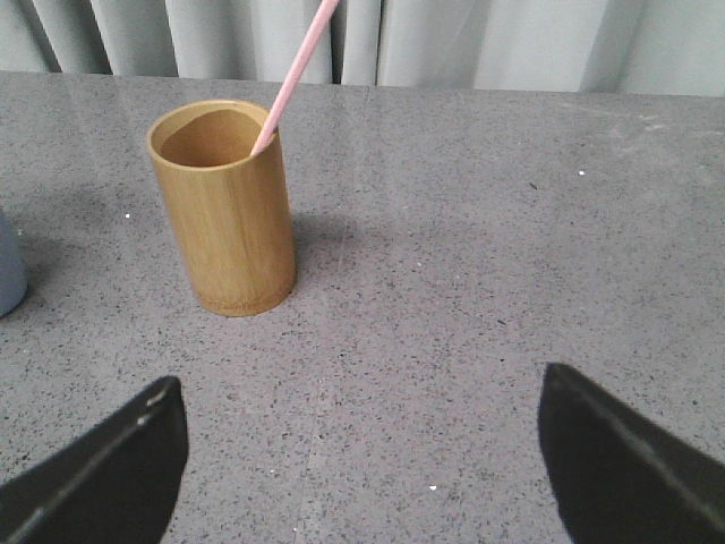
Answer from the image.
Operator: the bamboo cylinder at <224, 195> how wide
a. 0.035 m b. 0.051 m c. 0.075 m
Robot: c.
